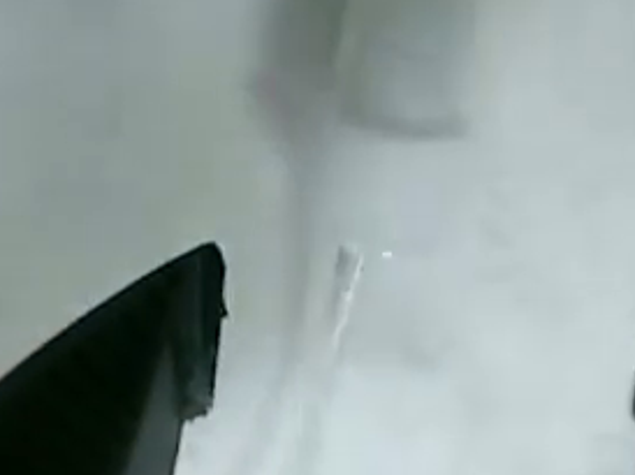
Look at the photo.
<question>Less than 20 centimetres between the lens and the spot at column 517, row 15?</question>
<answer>yes</answer>
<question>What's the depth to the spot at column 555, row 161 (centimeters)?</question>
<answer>around 16.5 centimetres</answer>
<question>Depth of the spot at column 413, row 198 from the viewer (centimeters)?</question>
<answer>around 17.1 centimetres</answer>
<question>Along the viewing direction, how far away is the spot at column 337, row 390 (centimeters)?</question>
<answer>around 19.6 centimetres</answer>
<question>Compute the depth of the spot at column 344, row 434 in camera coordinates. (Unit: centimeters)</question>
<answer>around 20.1 centimetres</answer>
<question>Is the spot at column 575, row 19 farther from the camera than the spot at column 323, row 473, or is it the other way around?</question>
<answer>the spot at column 323, row 473</answer>
